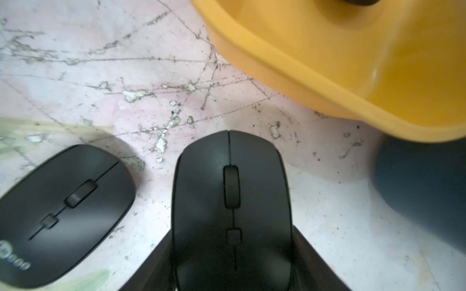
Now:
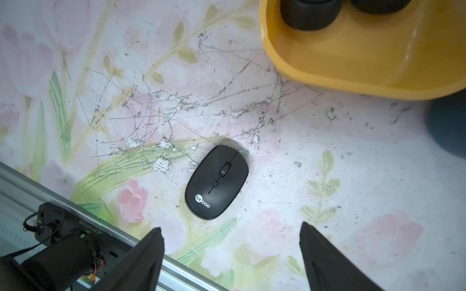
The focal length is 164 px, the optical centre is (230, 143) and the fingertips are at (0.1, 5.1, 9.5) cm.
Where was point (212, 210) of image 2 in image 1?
[38, 272]
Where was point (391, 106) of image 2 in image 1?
[344, 136]
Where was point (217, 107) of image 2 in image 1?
[96, 73]
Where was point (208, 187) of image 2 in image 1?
[32, 227]
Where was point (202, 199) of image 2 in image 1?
[11, 251]
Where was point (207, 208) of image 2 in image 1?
[22, 270]
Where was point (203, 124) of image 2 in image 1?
[62, 98]
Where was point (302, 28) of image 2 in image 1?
out of view
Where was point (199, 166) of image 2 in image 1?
[27, 178]
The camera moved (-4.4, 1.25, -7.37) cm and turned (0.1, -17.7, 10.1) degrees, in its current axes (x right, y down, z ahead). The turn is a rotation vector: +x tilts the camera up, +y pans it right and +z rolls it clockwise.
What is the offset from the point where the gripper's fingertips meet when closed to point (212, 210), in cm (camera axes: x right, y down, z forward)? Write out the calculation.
In image 1: (38, 272)
Lens distortion: small
Corrected for the turn = (38, 272) rotated by (-0.1, 17.7, -10.1) degrees = (146, 265)
Parallax in x = 146 - 212 = -66 px
Pixels from centre = 146 - 230 = -84 px
Depth = (focal length * move right - pixels from centre * move ahead) / parallax = (164 * (-4.4) - (-84) * (-7.37)) / (-66) = (-721.6 - 619.08) / (-66) = -1340.68 / (-66) = 20.3 cm
Right of the camera ≈ -2.3 cm
Down from the camera ≈ 7.8 cm
From the fingertips = (right, down, depth) - fingertips = (-2.3, 7.8, 20.3) - (0.1, 5.1, 9.5) = (-2.4, 2.7, 10.8) cm
Between the fingers? no
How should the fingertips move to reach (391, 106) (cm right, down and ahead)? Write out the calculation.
In image 1: (344, 136)
Lens distortion: small
Corrected for the turn = (344, 136) rotated by (-0.1, 17.7, -10.1) degrees = (439, 102)
Parallax in x = 439 - 391 = 48 px
Pixels from centre = 439 - 230 = 209 px
Depth = (focal length * move right - pixels from centre * move ahead) / parallax = (164 * (-4.4) - 209 * (-7.37)) / 48 = (-721.6 - (-1540.33)) / 48 = 818.73 / 48 = 17.1 cm
Right of the camera ≈ 16.9 cm
Down from the camera ≈ -3.7 cm
From the fingertips = (right, down, depth) - fingertips = (16.9, -3.7, 17.1) - (0.1, 5.1, 9.5) = (16.8, -8.8, 7.6) cm
Between the fingers? no
